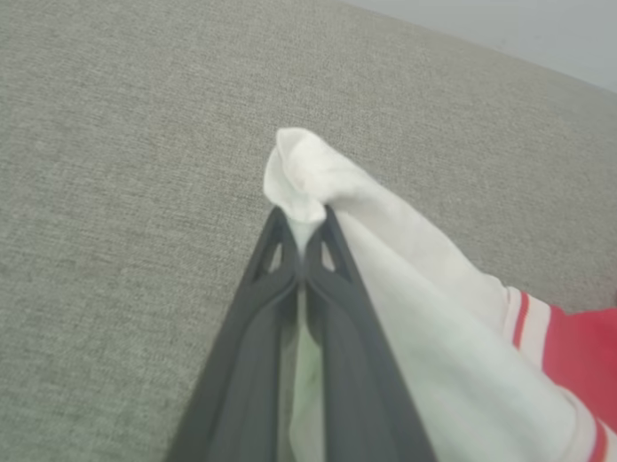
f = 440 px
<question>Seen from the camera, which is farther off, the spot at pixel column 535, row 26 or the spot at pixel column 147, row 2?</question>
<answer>The spot at pixel column 535, row 26</answer>
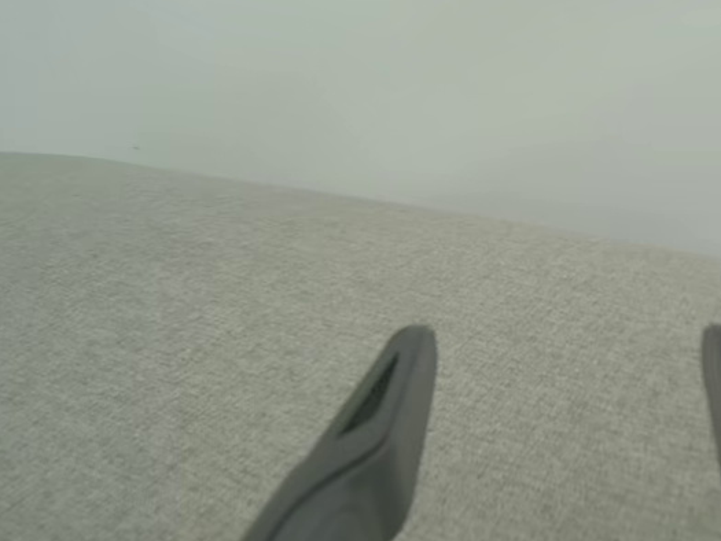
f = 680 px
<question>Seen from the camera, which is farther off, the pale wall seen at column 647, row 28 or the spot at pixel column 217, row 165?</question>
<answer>The spot at pixel column 217, row 165</answer>
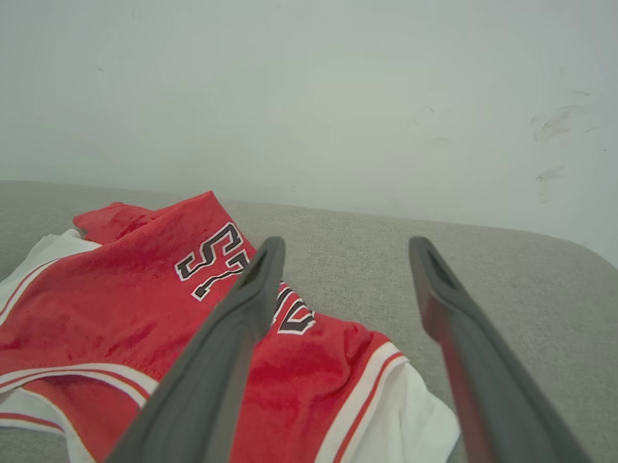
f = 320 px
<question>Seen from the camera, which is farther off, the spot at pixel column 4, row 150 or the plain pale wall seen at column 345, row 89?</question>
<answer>The spot at pixel column 4, row 150</answer>
